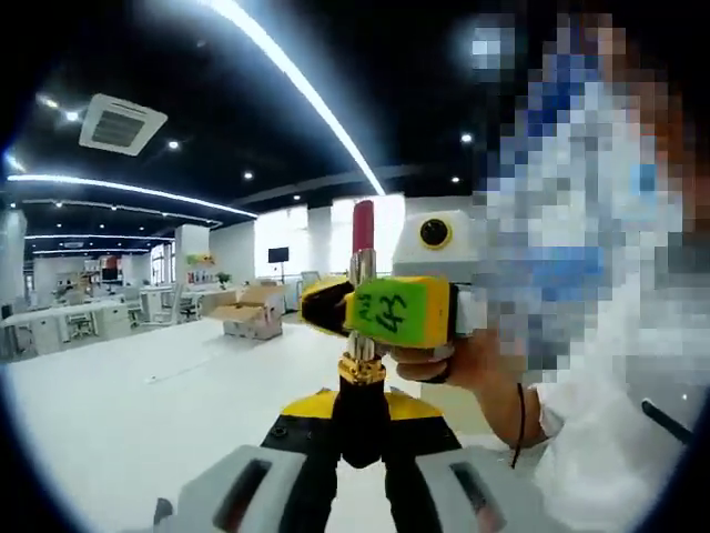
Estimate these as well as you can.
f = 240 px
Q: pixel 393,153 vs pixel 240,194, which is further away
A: Pixel 240,194
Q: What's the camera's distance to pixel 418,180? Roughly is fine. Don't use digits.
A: Four hundred forty-four centimetres
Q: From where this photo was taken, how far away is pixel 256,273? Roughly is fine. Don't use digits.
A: Five hundred sixty-five centimetres
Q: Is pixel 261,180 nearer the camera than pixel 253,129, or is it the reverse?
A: Pixel 253,129
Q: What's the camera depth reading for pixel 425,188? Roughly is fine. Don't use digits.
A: Four hundred sixty-six centimetres
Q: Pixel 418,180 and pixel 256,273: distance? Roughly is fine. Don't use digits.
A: Four hundred fifty centimetres
